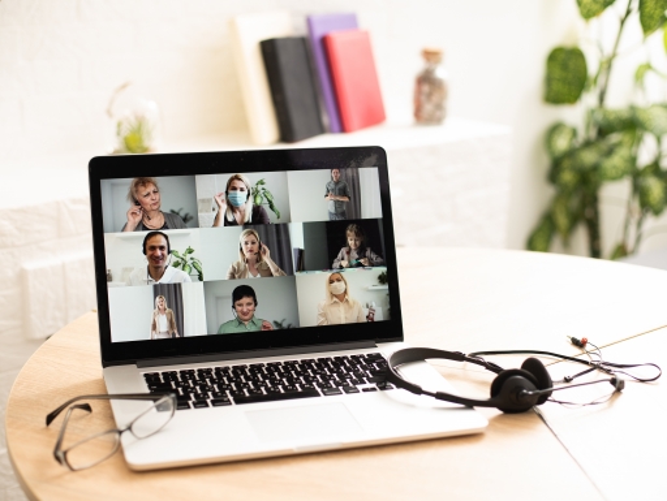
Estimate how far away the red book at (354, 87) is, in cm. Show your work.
Opposite edges: (344, 30), (365, 128)
Real span ≈ 26.6 cm
Span in the image = √((365 - 344)² + (128 - 30)²) = 100 px
Focal length ≈ 850 px
Depth = focal length · real span / span in the image = 850 · 26.6 / 100 = 226.1 cm
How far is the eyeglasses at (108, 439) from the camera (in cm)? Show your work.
Opposite edges: (53, 454), (173, 394)
Real span ≈ 13.0 cm
Span in the image = √((173 - 53)² + (454 - 394)²) = 134 px
Depth = focal length · real span / span in the image = 850 · 13.0 / 134 = 82.5 cm
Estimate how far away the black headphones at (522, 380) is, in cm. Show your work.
Opposite edges: (386, 365), (622, 389)
Real span ≈ 24.9 cm
Span in the image = √((622 - 386)² + (389 - 365)²) = 237 px
Depth = focal length · real span / span in the image = 850 · 24.9 / 237 = 89.3 cm
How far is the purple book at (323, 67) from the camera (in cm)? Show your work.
Opposite edges: (325, 14), (340, 132)
Real span ≈ 31.4 cm
Span in the image = √((340 - 325)² + (132 - 14)²) = 119 px
Depth = focal length · real span / span in the image = 850 · 31.4 / 119 = 224.3 cm
